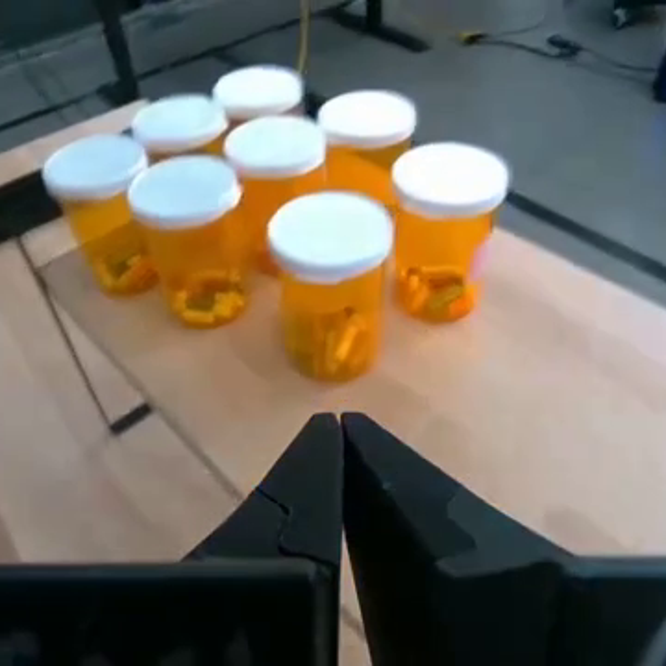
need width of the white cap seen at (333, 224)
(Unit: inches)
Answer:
1.7 inches
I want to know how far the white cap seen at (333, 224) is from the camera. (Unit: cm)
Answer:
21.9 centimetres
